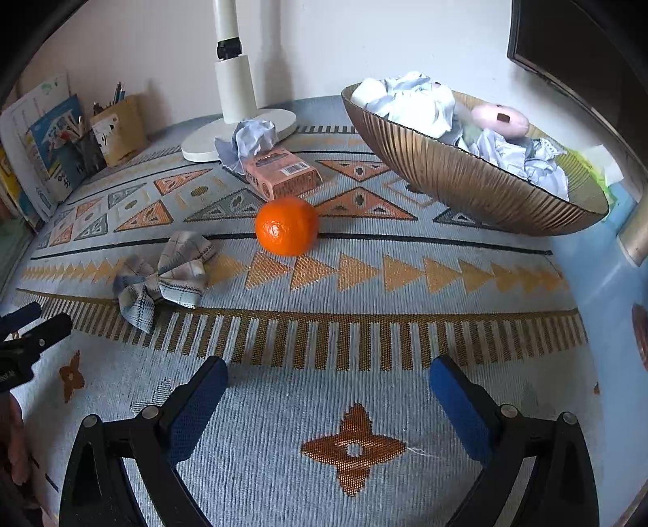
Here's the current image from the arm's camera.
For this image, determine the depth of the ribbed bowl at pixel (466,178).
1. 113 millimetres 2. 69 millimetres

1

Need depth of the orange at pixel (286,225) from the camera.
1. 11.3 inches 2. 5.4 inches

2

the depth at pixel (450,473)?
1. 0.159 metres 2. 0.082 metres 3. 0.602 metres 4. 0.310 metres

2

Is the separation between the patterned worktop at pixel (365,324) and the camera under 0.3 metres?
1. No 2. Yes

2

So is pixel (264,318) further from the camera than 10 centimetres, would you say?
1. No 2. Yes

2

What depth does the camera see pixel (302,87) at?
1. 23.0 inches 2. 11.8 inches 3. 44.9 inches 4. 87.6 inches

2

